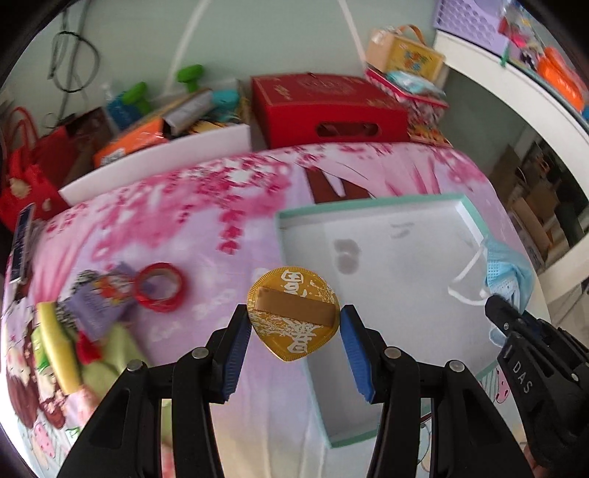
Which one is more distant from the lens: the spot at 330,310 or the spot at 230,210?
The spot at 230,210
Which one is more distant from the lens: the spot at 283,270 or the spot at 165,345?
The spot at 165,345
Which one is more distant from the lens: the spot at 310,91 or the spot at 323,402?
The spot at 310,91
How far is the spot at 142,259 from me, looking through this camera (m)?
~0.233 m
